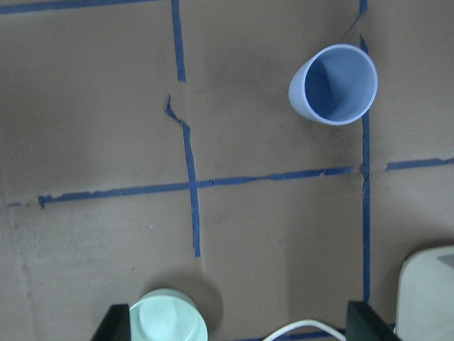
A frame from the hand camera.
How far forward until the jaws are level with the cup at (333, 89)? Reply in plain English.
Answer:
Counting only the direction the gripper points, the cup at (333, 89) is ahead of the jaw tips by 301 millimetres.
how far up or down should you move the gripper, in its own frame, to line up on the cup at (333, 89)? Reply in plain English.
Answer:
For the arm to point straight at the cup at (333, 89), its up/down shift in the gripper frame is 148 millimetres up.
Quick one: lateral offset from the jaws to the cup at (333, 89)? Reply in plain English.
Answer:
Measured sideways from the fingers, the position of the cup at (333, 89) is 143 millimetres right.
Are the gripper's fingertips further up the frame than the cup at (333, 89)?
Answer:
No.
